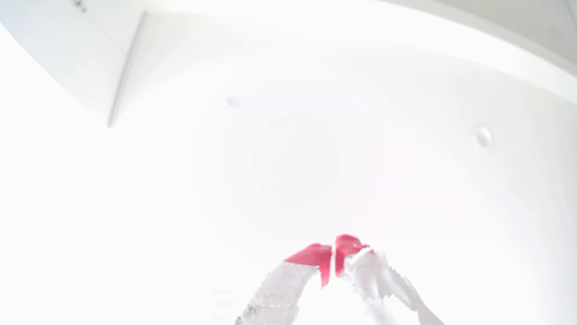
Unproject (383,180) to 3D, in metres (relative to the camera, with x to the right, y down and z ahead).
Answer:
(0.083, 0.011, 0.379)

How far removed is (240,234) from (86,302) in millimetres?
232

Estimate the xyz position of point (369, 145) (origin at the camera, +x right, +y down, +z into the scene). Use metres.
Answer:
(0.068, -0.026, 0.380)

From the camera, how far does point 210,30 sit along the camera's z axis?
0.38m

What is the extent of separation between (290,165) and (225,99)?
97 mm

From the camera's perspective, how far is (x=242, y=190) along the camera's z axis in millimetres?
370

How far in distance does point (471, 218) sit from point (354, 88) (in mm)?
199

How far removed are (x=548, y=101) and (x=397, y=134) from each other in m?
0.26

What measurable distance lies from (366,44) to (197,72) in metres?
0.19

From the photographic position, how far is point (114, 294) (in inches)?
14.13

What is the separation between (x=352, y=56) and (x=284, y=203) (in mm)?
174

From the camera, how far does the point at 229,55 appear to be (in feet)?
1.23

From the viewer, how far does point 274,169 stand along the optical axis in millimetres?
372

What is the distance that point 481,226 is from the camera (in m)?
0.39

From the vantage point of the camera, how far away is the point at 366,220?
1.231 feet

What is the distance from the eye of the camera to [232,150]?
37.1 cm

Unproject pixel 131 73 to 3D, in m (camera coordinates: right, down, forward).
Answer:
(-0.195, -0.110, 0.367)

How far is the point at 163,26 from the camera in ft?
1.23
